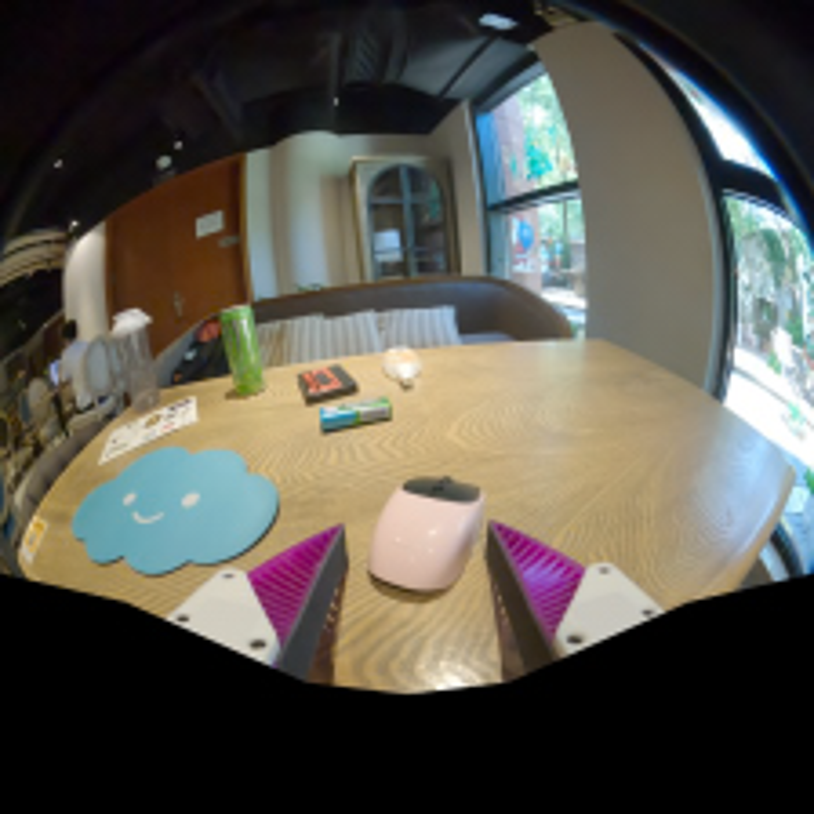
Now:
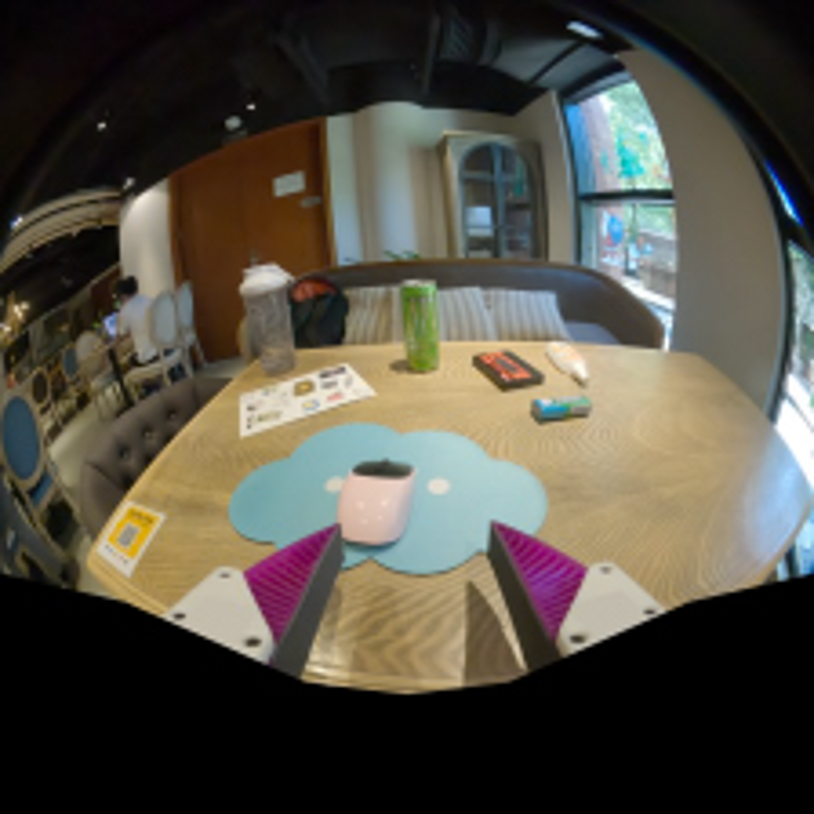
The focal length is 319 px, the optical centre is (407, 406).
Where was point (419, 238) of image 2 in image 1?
[330, 268]
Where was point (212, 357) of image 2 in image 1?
hidden
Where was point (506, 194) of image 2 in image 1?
[421, 216]
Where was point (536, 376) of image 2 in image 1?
[347, 385]
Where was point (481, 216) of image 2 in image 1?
[390, 240]
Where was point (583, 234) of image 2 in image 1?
[492, 245]
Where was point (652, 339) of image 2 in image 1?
[558, 337]
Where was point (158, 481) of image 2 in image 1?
[50, 501]
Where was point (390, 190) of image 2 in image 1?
[302, 223]
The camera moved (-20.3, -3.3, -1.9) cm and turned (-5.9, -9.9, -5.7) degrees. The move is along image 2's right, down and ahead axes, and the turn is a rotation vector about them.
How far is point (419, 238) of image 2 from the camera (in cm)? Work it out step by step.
Match in image 1: (330, 268)
Lens distortion: too large to triangulate
Estimated depth ≈ 257.8 cm
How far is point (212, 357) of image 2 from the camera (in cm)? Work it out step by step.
Match in image 1: hidden, so can't triangulate
Estimated depth ≈ 316.7 cm
